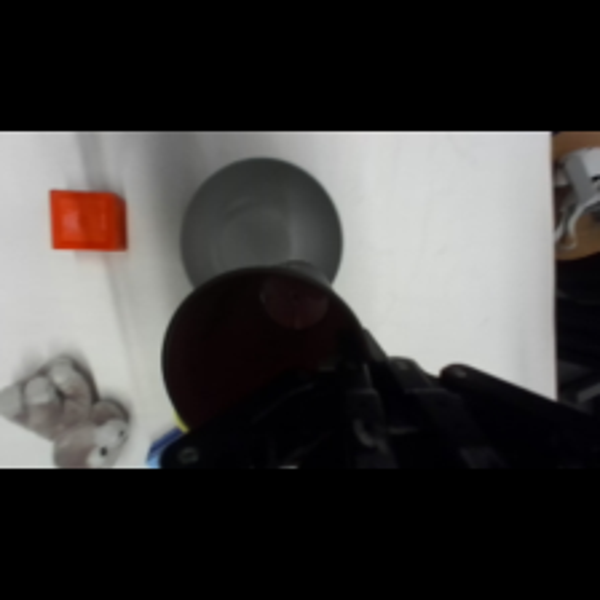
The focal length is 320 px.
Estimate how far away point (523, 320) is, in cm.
53.3
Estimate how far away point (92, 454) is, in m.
0.321
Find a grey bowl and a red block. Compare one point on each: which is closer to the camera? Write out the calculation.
Grey bowl: pixel (258, 210), depth ~ 39.1 cm
Red block: pixel (95, 220), depth ~ 31.3 cm
Comparison: 31.3 < 39.1
Answer: red block
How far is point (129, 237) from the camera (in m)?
0.363
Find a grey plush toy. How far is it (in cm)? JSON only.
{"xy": [60, 405], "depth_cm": 31.8}
